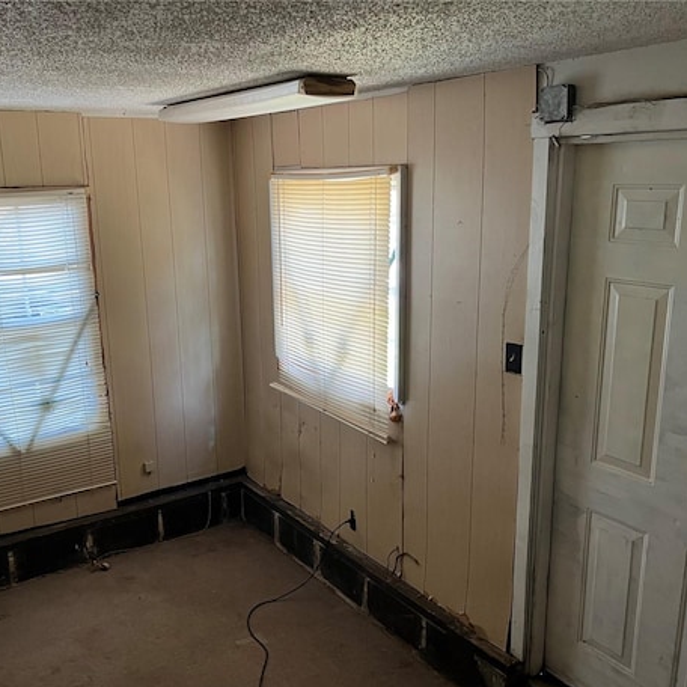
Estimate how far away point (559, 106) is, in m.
2.188
